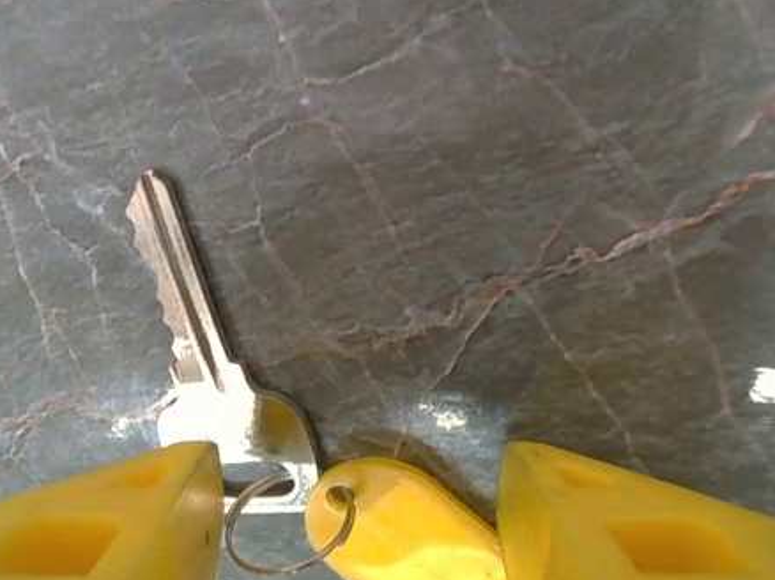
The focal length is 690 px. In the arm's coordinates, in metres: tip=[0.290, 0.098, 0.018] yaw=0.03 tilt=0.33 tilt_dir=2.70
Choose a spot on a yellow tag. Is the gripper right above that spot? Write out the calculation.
Yellow tag: pixel (406, 547)
Spot straight below the gripper: (367, 461)
Offset right in the picture: about 0.006 m
Offset up in the picture: about -0.013 m
Picture right, in the arm's axes = (cos(yaw), sin(yaw)) = (cos(0.03), sin(0.03)) = (1.000, 0.030)
Picture up, in the arm's axes = (-sin(yaw), cos(yaw)) = (-0.030, 1.000)
Move = offset right * picture right + offset up * picture up = 0.006 * (1.000, 0.030) + (-0.013) * (-0.030, 1.000) = (0.006, -0.013) m
Goal = tip + move = (0.290, 0.098) + (0.006, -0.013) = (0.296, 0.085) m
Length of the move = sqrt(0.006^2 + (-0.013)^2) = 0.014 m
Lined up (within 0.02 m)? 0.014 < 0.02, so yes
